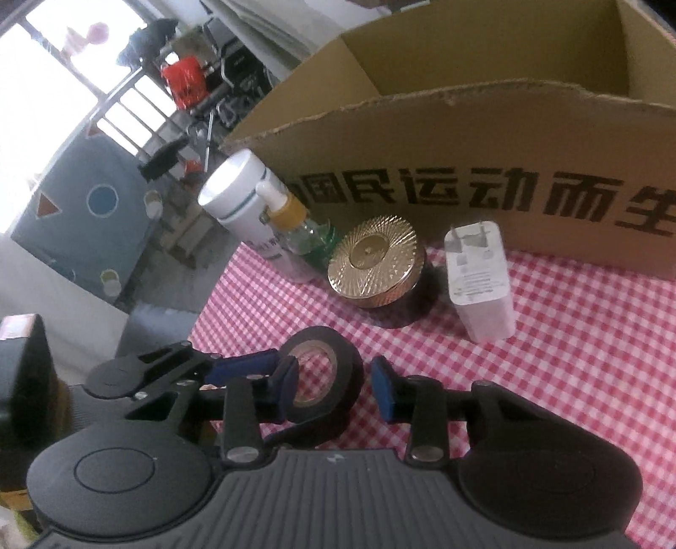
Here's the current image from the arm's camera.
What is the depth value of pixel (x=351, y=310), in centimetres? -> approx. 21.5 centimetres
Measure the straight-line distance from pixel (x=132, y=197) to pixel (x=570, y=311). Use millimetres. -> approx. 2158 millimetres
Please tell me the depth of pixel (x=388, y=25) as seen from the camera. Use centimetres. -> approx. 23.3 centimetres
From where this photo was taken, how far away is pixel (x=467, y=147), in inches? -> approx. 4.6 inches
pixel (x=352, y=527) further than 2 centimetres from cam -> yes
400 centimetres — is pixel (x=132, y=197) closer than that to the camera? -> yes
